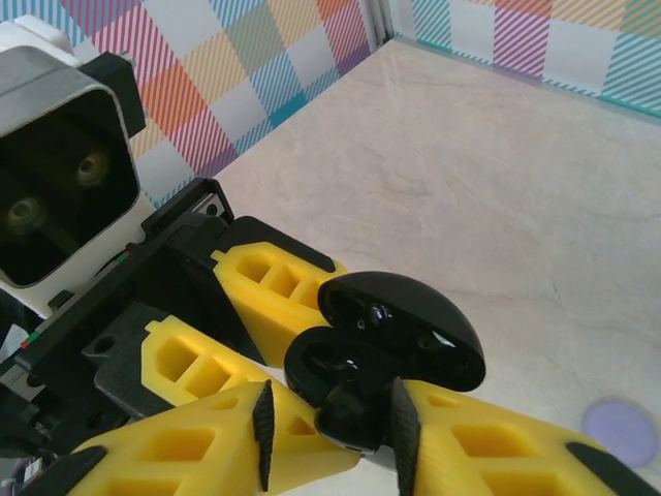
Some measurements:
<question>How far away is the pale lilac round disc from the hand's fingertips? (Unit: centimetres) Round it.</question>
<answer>Around 36 cm.</answer>
